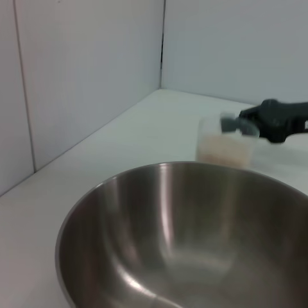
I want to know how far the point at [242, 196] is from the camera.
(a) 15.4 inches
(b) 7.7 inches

a

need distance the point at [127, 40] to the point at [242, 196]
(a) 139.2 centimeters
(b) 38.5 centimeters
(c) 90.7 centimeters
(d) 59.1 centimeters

b

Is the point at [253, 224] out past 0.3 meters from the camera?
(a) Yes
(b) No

a

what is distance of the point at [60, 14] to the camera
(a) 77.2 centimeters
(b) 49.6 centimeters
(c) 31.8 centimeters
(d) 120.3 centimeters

b

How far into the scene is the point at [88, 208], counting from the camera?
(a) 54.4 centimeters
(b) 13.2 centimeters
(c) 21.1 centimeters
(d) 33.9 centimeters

d

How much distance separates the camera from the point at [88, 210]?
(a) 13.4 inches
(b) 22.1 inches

a

